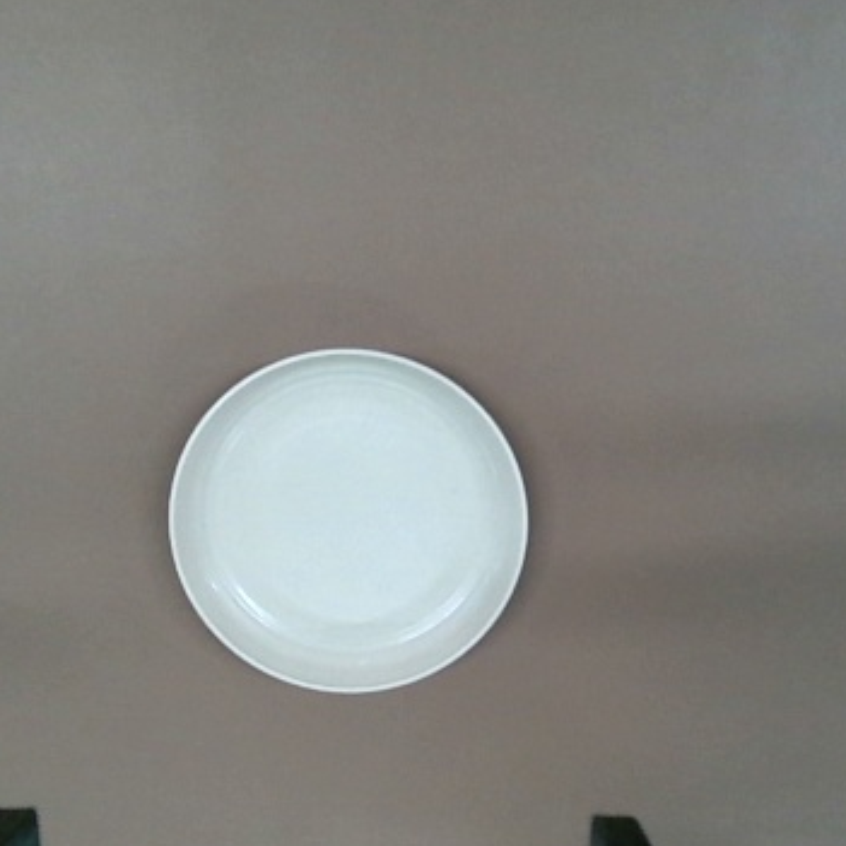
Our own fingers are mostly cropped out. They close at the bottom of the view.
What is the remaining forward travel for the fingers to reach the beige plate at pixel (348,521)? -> about 38 centimetres
